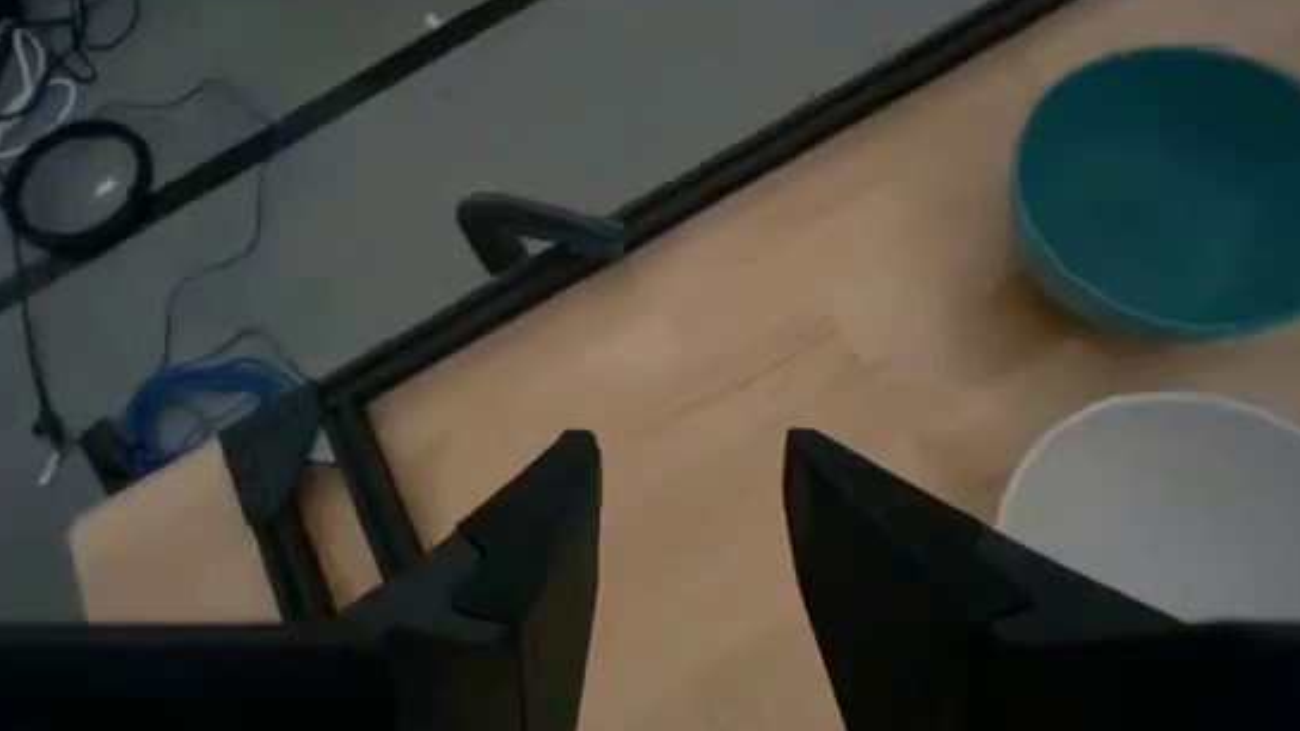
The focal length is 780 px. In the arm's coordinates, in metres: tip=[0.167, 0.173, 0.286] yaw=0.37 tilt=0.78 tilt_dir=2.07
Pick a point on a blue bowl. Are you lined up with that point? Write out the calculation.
Blue bowl: at (1193, 180)
Where the gripper would land, going straight down: (735, 618)
Offset right in the picture ~ 0.248 m
Offset up in the picture ~ 0.205 m
Picture right, in the arm's axes = (cos(yaw), sin(yaw)) = (cos(0.37), sin(0.37)) = (0.932, 0.362)
Picture up, in the arm's axes = (-sin(yaw), cos(yaw)) = (-0.362, 0.932)
Move = offset right * picture right + offset up * picture up = 0.248 * (0.932, 0.362) + 0.205 * (-0.362, 0.932) = (0.157, 0.281) m
Goal = tip + move = (0.167, 0.173) + (0.157, 0.281) = (0.324, 0.454) m
Length of the move = sqrt(0.157**2 + 0.281**2) = 0.322 m
Lined up (within 0.02 m)? 0.322 >= 0.02, so no
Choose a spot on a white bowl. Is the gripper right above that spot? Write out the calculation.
White bowl: at (1179, 493)
Where the gripper would land, going straight down: (735, 618)
Offset right in the picture ~ 0.202 m
Offset up in the picture ~ 0.047 m
Picture right, in the arm's axes = (cos(yaw), sin(yaw)) = (cos(0.37), sin(0.37)) = (0.932, 0.362)
Picture up, in the arm's axes = (-sin(yaw), cos(yaw)) = (-0.362, 0.932)
Move = offset right * picture right + offset up * picture up = 0.202 * (0.932, 0.362) + 0.047 * (-0.362, 0.932) = (0.171, 0.117) m
Goal = tip + move = (0.167, 0.173) + (0.171, 0.117) = (0.338, 0.290) m
Length of the move = sqrt(0.171**2 + 0.117**2) = 0.207 m
Lined up (within 0.02 m)? 0.207 >= 0.02, so no
